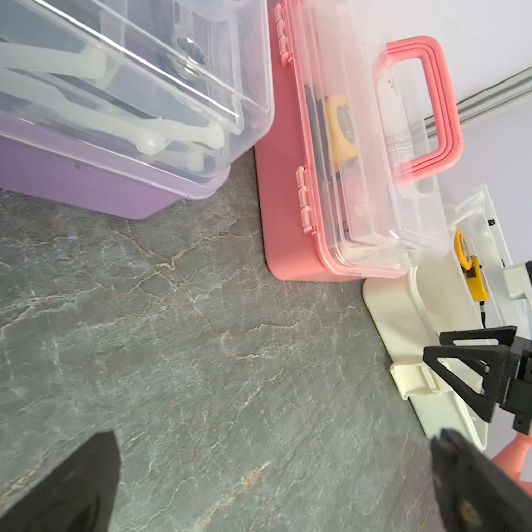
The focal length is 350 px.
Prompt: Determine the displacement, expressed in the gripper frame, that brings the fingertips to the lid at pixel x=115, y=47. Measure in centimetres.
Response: left 5.6; up 9.5; forward 8.2

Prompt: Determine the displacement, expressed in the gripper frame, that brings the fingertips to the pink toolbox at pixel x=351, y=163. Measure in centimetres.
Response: right 6.8; up 2.4; forward 22.0

